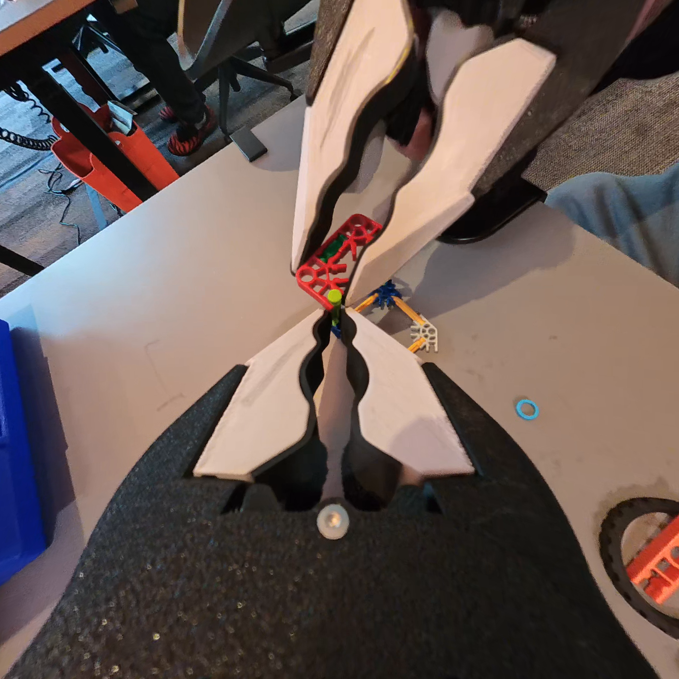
how much farther point (72, 542) is than point (428, 447): 92 millimetres
lens-to-point (396, 46) distance: 96 millimetres
point (461, 174) distance from viewpoint: 98 millimetres
point (146, 308) camera range: 212 millimetres
relative depth point (88, 226) wrt point (596, 268): 1288 millimetres
point (396, 46) ↔ point (596, 268) distance: 148 millimetres
true distance point (428, 447) to point (146, 308): 224 millimetres
